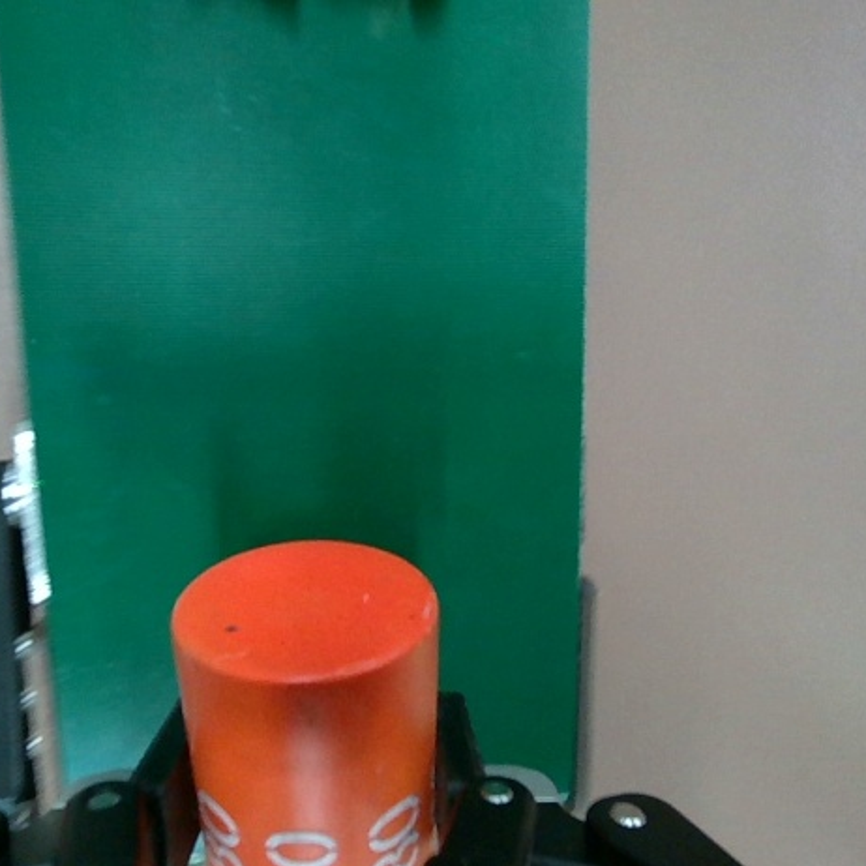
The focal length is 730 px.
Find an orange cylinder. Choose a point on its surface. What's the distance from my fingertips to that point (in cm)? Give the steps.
Where the fingertips would meet: at (322, 732), depth: about 16.4 cm
Orange cylinder: at (306, 642), depth: about 11.7 cm
Forward = object depth - fingertip depth = 11.7 - 16.4 = -4.7 cm
Right of the fingertips: about 0.0 cm
Down from the fingertips: about -3.3 cm
Straight-line distance = sqrt(forward^2 + right^2 + down^2) = sqrt((-4.7)^2 + 0.0^2 + (-3.3)^2) = 5.7 cm
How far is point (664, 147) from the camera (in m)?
0.28
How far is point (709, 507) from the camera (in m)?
0.30
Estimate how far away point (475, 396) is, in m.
0.20
